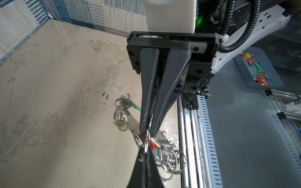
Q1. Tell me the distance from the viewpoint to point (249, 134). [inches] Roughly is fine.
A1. 18 inches

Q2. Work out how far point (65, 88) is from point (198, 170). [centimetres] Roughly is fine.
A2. 55 centimetres

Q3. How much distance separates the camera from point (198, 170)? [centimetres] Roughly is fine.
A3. 35 centimetres

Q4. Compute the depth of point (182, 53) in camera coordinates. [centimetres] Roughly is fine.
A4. 10 centimetres

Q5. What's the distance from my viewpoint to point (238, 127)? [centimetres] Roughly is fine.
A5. 45 centimetres

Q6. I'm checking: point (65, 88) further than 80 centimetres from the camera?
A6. no

